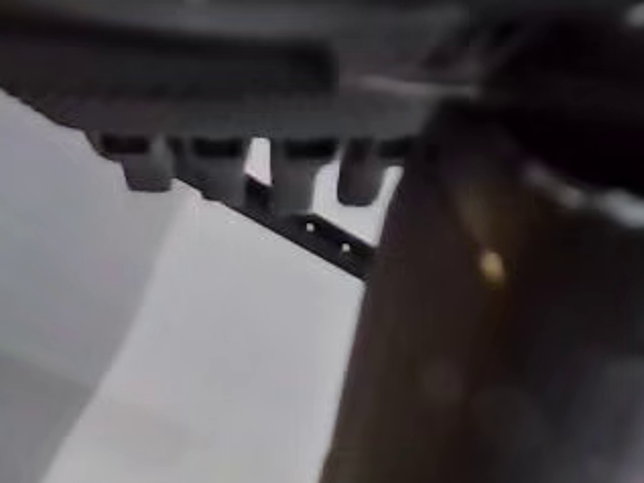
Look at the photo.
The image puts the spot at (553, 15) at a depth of 49 millimetres.
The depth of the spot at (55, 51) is 50 millimetres.
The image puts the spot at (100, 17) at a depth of 47 millimetres.
